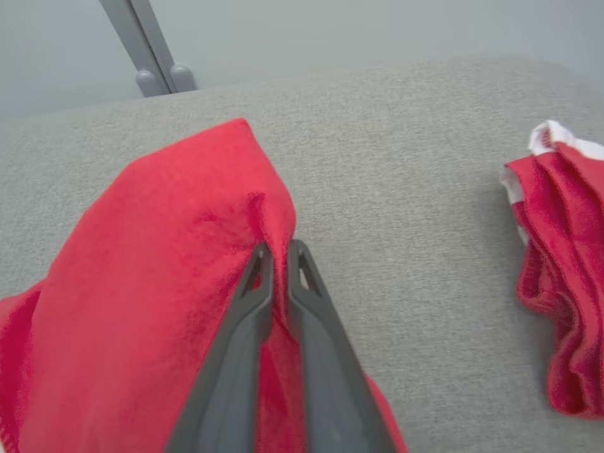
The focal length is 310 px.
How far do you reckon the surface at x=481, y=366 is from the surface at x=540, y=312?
1.6 inches.

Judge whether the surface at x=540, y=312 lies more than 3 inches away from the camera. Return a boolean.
True

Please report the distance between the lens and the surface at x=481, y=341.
7.1 inches.

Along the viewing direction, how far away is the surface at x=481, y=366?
6.8 inches.

